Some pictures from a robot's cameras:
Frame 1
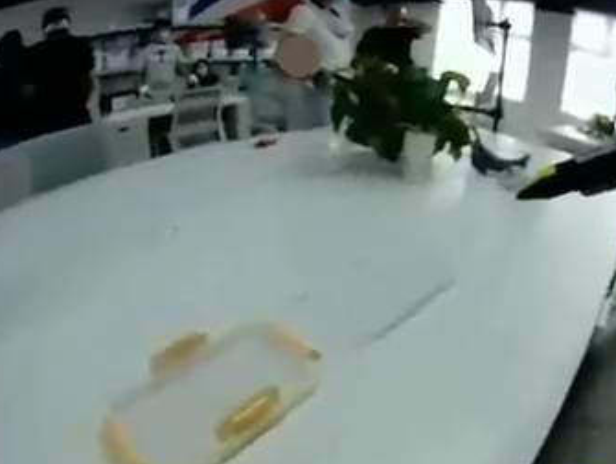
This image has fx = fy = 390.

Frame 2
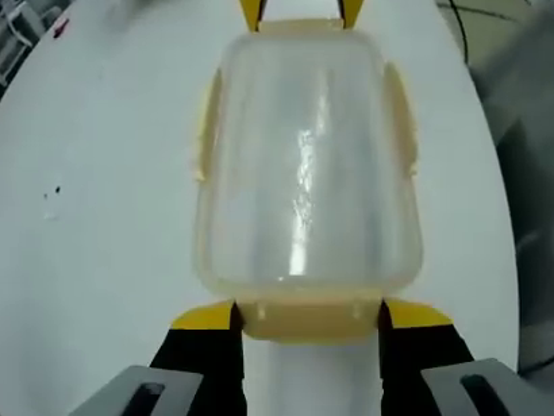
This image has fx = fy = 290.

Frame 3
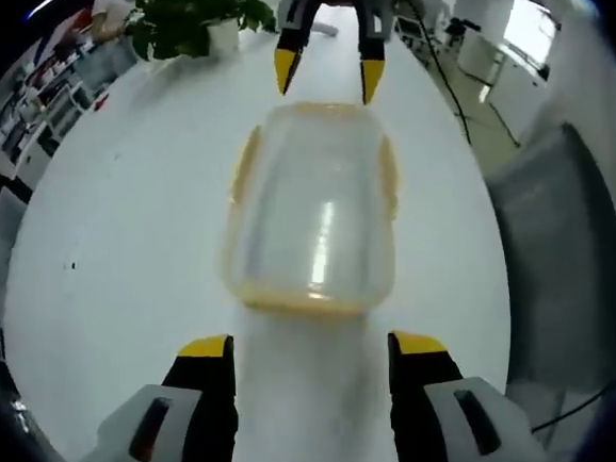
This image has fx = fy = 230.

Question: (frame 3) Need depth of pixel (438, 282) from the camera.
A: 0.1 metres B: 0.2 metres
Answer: B: 0.2 metres

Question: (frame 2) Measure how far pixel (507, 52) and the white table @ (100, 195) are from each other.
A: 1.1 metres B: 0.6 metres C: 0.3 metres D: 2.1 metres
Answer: B: 0.6 metres

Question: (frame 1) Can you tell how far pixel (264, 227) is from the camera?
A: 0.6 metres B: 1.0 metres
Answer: A: 0.6 metres

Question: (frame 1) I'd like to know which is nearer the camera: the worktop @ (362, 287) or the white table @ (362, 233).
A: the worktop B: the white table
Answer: A: the worktop

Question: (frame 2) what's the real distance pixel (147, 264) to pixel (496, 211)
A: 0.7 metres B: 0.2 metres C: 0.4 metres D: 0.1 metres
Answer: C: 0.4 metres

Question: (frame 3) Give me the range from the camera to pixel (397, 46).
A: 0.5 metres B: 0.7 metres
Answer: A: 0.5 metres

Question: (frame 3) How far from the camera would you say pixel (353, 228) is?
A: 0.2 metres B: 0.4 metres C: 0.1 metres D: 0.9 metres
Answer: A: 0.2 metres

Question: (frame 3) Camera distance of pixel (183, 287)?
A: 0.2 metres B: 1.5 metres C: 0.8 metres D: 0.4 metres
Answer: A: 0.2 metres

